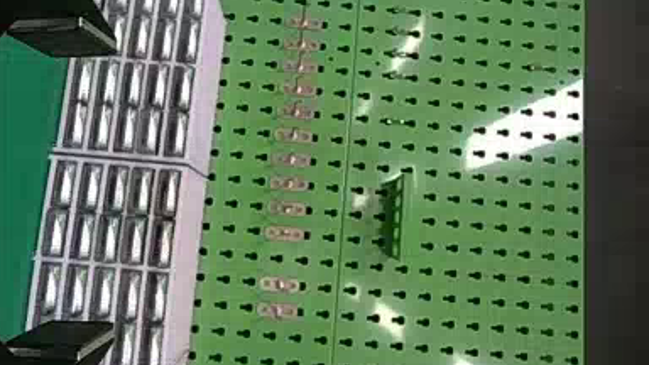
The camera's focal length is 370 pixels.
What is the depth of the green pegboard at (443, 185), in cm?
76.4
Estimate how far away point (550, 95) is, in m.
0.776
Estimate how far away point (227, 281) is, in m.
0.737
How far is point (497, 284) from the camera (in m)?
0.724
